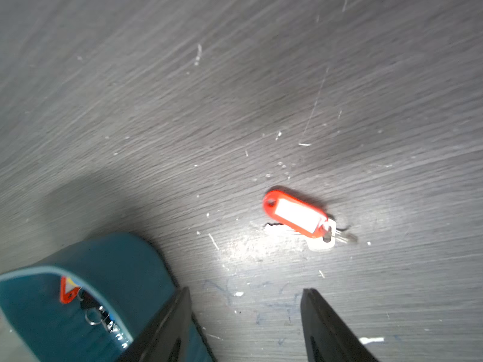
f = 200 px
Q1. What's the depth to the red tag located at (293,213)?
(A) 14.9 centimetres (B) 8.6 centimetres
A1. (A) 14.9 centimetres

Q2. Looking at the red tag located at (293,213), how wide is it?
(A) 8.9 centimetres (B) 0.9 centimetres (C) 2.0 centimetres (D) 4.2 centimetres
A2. (C) 2.0 centimetres

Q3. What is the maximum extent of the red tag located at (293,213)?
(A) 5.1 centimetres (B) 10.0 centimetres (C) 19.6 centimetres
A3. (A) 5.1 centimetres

